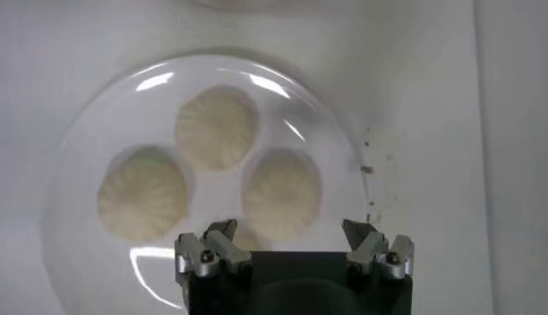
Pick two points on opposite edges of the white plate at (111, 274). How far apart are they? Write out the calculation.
Actual size ≈ 31.0 cm
Opposite edges: (42, 236), (337, 124)
Apparent size = √((337 − 42)² + (236 − 124)²) = 316 px
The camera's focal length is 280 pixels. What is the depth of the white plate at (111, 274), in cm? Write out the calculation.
Depth = focal length × actual size / apparent size = 280 × 31.0 / 316 = 27.5 cm
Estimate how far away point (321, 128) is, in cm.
29.6
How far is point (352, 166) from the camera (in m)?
0.297
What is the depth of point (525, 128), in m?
0.312
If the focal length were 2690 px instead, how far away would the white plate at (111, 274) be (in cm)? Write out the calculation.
Depth = focal length × actual size / apparent size = 2690 × 31.0 / 316 = 263.9 cm
